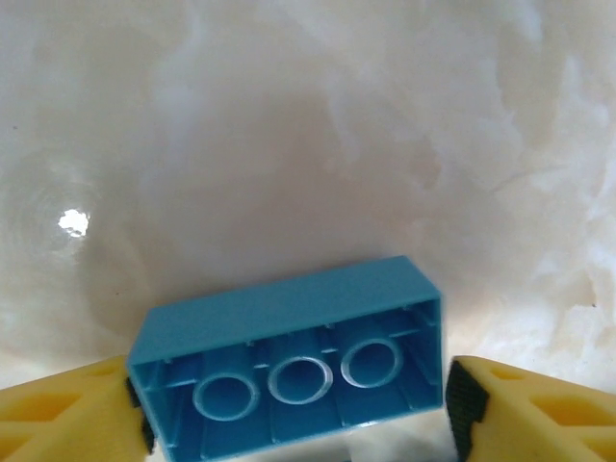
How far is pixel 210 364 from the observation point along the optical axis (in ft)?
0.254

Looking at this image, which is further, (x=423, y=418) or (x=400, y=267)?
(x=423, y=418)

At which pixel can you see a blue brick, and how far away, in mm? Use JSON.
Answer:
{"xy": [290, 332], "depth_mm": 76}

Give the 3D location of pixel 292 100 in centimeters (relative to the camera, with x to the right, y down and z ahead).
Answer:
(-0.2, -2.9, 8.2)

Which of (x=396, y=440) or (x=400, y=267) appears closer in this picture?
(x=400, y=267)

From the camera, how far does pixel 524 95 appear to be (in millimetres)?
88

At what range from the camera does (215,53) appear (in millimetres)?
76

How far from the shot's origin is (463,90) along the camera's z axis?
0.086m

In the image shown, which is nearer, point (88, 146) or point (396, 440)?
point (88, 146)

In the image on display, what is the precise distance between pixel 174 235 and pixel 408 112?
0.061 m

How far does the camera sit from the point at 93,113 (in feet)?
0.253

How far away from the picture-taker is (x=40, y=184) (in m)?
0.080

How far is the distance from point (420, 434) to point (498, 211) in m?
0.077

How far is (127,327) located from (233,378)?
0.033 metres

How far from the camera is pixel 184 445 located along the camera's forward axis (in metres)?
0.083

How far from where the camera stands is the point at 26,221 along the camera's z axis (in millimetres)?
82

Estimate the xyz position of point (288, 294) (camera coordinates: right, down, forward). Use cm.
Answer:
(-0.3, 1.4, 8.6)

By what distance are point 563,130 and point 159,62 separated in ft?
0.313
